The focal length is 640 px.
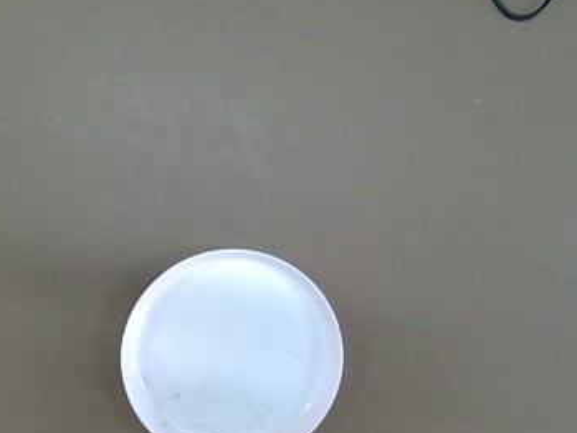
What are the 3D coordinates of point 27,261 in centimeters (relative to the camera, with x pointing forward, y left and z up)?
(51.2, 21.9, -3.8)

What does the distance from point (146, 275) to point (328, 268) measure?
15.4 centimetres

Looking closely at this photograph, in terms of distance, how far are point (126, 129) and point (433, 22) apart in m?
0.27

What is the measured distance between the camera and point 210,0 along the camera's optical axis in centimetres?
53.0

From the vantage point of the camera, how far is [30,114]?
0.51m

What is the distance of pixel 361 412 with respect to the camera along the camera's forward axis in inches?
22.09

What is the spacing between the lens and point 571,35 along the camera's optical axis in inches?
22.77

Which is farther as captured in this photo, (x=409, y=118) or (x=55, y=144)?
(x=409, y=118)

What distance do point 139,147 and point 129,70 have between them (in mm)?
64

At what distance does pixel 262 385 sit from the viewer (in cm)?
53.9

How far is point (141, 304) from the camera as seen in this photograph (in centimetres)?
51.0

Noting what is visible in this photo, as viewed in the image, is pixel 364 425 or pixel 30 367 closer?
pixel 30 367

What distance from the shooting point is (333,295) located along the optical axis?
553 millimetres

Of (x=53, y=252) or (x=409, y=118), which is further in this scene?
(x=409, y=118)

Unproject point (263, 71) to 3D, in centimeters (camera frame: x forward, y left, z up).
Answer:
(53.8, 2.2, 11.9)

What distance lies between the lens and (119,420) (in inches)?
20.79

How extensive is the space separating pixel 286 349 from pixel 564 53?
339 millimetres

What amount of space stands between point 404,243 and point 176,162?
20.5 cm

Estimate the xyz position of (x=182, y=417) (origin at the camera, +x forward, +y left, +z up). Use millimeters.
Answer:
(530, 90, -171)

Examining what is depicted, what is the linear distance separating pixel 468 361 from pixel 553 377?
0.08 meters

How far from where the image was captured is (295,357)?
543 mm
